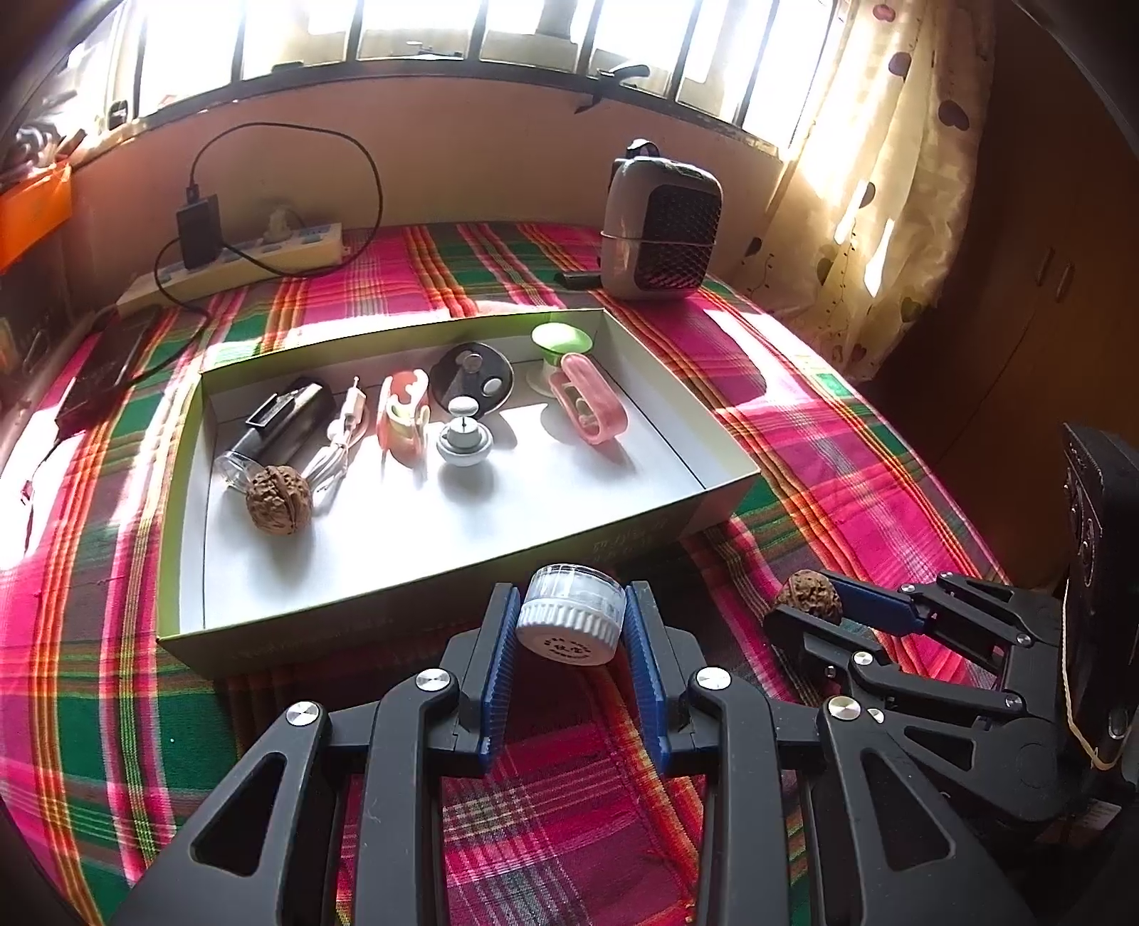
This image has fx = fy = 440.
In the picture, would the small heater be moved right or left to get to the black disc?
left

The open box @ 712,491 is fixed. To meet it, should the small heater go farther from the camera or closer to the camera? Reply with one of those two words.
closer

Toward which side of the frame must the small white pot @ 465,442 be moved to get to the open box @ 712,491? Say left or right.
right

